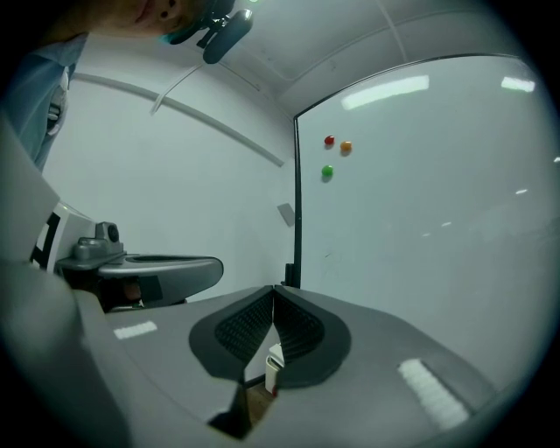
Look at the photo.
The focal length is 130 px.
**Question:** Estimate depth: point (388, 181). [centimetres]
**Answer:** 21 cm.

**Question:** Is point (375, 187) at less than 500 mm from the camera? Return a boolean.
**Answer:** True

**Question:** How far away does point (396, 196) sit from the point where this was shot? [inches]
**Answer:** 8 in.

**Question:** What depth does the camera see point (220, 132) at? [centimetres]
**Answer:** 93 cm.

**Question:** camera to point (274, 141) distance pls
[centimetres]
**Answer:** 128 cm.

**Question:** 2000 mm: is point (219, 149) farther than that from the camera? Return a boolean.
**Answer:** False

